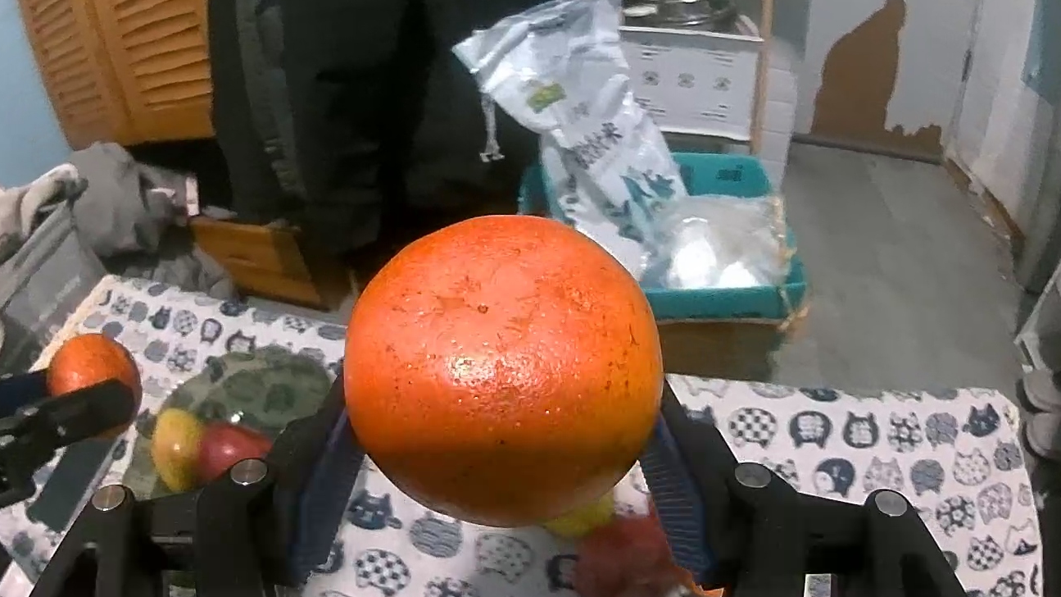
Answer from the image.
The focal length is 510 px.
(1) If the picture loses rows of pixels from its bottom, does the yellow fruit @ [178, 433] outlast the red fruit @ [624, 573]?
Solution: yes
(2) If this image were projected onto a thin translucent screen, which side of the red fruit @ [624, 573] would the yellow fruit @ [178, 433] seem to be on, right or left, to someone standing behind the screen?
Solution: right
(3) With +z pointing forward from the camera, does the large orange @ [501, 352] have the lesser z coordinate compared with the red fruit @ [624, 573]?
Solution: yes
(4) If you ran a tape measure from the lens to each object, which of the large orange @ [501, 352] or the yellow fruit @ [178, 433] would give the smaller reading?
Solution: the large orange
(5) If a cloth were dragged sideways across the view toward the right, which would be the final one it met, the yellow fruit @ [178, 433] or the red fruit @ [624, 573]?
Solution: the red fruit
